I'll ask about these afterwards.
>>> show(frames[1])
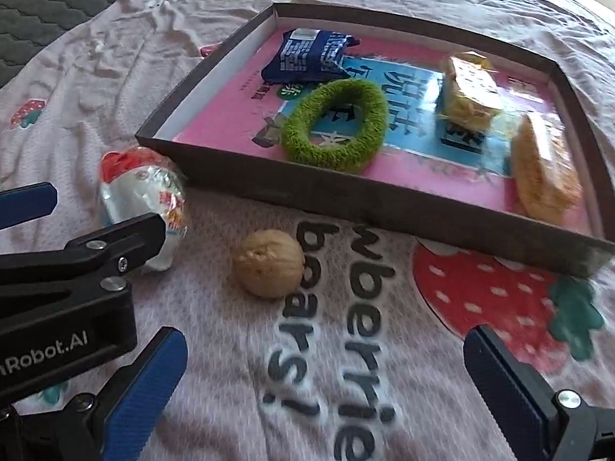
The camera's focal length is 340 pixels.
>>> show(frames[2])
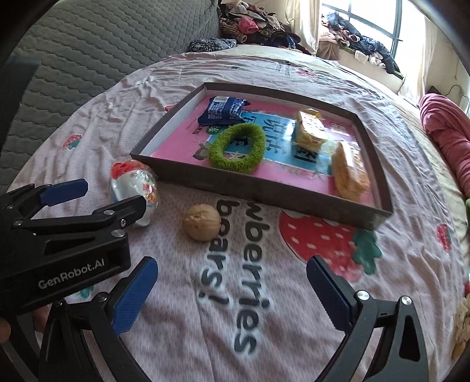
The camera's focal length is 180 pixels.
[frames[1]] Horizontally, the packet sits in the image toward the left.
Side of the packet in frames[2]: left.
